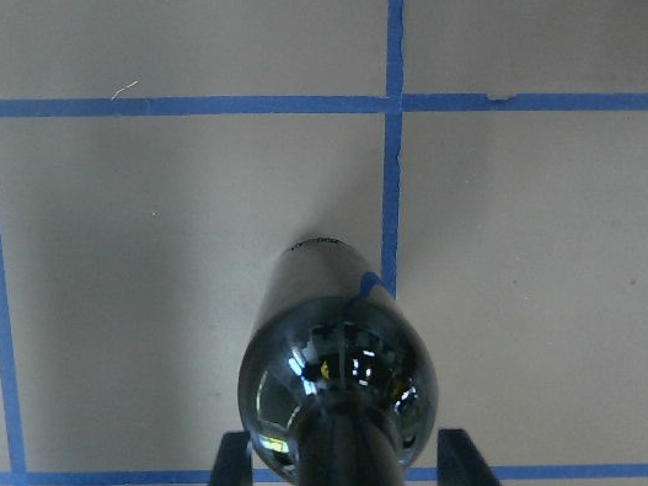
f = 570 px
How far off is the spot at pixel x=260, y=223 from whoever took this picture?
Around 34.3 cm

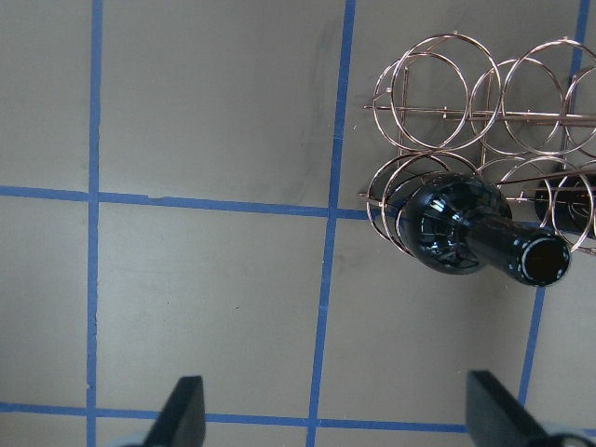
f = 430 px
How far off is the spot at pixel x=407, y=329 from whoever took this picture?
Around 47.4 cm

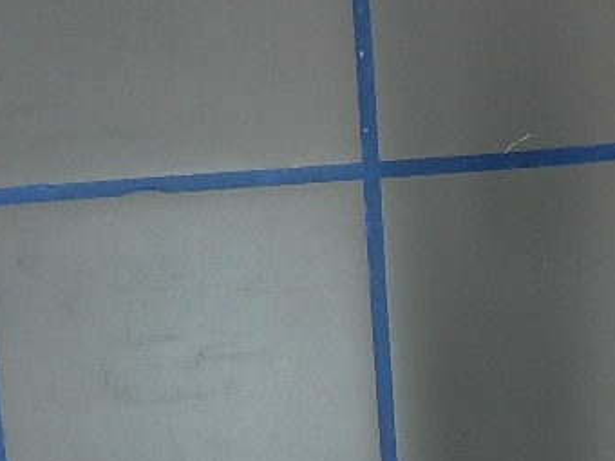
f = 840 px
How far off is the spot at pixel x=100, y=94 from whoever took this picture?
Around 49.6 cm

